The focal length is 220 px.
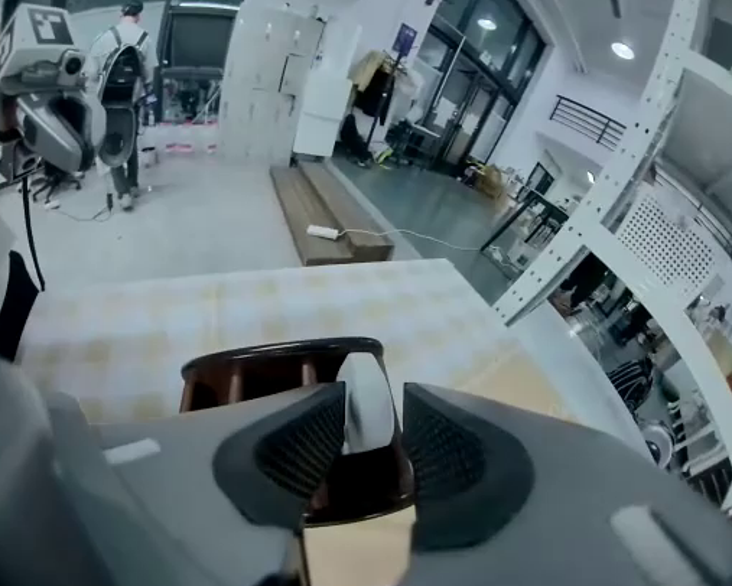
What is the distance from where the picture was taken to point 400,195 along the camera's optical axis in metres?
2.271

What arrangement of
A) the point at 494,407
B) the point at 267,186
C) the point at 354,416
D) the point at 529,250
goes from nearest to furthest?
1. the point at 494,407
2. the point at 354,416
3. the point at 529,250
4. the point at 267,186

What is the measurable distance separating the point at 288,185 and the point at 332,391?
7.818 ft

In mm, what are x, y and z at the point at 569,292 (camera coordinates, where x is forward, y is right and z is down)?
(1770, 2112, 29)

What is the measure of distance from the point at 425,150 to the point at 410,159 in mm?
359

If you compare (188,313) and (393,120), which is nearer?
(188,313)

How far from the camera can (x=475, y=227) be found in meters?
2.350

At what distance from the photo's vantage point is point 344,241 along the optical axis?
5.297 feet

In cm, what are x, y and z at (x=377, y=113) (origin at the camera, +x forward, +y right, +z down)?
(232.7, 13.4, -233.7)

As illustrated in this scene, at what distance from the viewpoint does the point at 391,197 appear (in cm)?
215.2

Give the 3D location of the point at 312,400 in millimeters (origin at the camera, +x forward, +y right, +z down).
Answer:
(87, -23, 45)

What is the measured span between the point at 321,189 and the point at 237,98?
1441 millimetres

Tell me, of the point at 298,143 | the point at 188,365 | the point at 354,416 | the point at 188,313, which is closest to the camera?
the point at 354,416

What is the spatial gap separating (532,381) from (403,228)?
1529mm

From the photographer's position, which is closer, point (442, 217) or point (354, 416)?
point (354, 416)

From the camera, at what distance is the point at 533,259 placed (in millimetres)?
1756

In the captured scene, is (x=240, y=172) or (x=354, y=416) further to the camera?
(x=240, y=172)

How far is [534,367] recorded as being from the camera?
14.25 inches

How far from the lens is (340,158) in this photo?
2.678 m

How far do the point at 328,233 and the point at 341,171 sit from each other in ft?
3.885

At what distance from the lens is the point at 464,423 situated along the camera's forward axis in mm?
66

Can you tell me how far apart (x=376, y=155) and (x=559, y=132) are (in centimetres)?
424.3

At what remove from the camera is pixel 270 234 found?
1.541 metres
